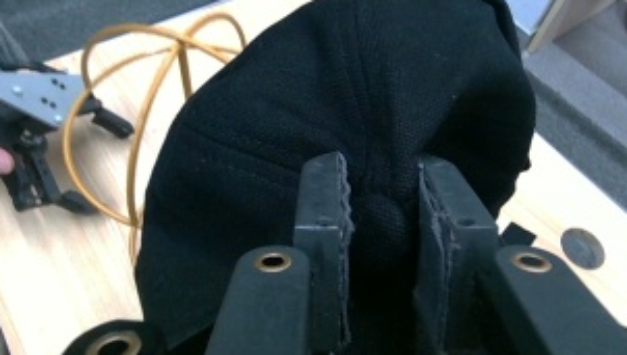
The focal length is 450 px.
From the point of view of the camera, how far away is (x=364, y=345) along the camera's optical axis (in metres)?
0.103

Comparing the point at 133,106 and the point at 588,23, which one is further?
the point at 588,23

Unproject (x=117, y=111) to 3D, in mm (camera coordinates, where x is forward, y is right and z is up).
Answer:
(533, -227, 78)

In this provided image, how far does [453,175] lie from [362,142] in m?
0.027

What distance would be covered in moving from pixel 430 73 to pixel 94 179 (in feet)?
1.470

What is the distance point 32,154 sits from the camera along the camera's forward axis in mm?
414

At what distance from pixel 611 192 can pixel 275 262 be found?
4.933 ft

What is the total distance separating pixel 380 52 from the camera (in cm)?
11.8

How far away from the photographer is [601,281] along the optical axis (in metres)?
0.466

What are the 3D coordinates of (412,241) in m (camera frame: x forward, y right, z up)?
(0.098, 0.022, -0.014)

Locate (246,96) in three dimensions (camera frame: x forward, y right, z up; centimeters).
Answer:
(12.5, -1.8, 2.3)

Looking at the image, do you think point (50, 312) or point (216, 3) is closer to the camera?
point (50, 312)

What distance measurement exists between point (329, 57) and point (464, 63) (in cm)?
3.7

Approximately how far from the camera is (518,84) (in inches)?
5.15

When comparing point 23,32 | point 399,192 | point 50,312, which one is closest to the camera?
point 399,192

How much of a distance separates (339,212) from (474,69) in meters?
0.064

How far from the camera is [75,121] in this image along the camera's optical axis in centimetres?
51.8

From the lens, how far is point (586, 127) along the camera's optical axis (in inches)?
55.61

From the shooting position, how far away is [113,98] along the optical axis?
54.1 centimetres

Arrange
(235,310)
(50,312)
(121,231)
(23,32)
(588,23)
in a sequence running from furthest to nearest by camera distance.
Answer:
(588,23), (23,32), (121,231), (50,312), (235,310)

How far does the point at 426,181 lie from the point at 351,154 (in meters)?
0.023

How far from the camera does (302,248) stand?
7.8 centimetres

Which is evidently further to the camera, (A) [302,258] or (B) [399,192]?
(B) [399,192]
